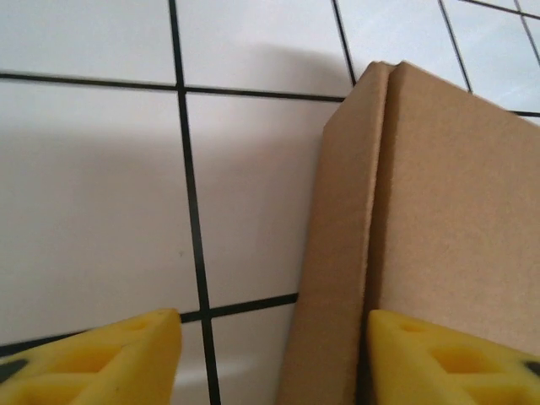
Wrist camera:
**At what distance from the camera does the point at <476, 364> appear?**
7.0 cm

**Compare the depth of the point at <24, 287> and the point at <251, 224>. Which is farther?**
the point at <251, 224>

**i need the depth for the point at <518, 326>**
12.3 cm

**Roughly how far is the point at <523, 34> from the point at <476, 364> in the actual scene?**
32.6 cm

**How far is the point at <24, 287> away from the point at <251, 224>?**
8.6 cm

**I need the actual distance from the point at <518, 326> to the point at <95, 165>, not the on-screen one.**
17.3 cm

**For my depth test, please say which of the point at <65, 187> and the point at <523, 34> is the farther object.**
the point at <523, 34>

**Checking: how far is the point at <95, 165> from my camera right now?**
13.1 cm

